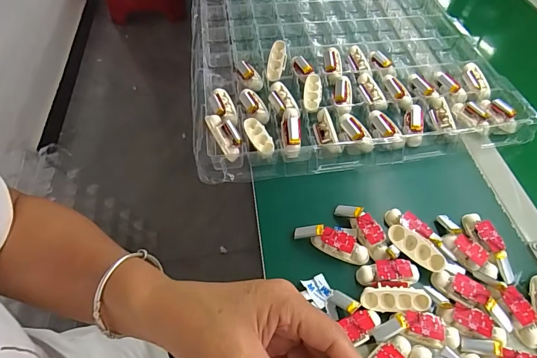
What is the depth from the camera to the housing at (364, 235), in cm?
40.7
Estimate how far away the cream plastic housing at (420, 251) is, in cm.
38.5
